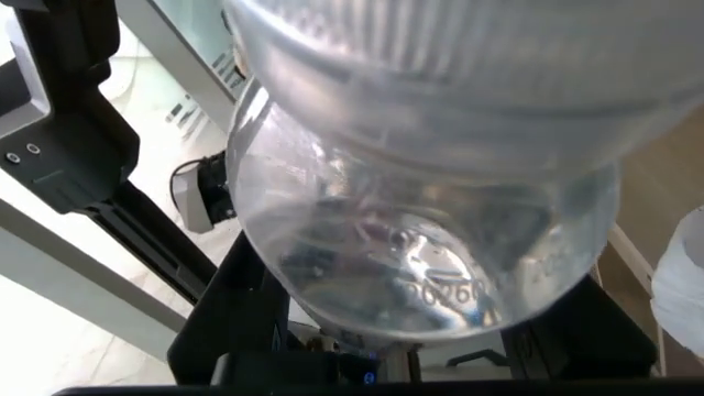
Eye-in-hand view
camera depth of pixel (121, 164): 273 mm
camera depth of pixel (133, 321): 1576 mm
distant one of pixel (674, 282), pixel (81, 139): Pixel (674, 282)
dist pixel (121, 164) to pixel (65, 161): 34 mm
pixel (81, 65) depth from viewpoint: 220 mm
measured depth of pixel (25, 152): 246 mm
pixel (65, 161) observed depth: 254 mm
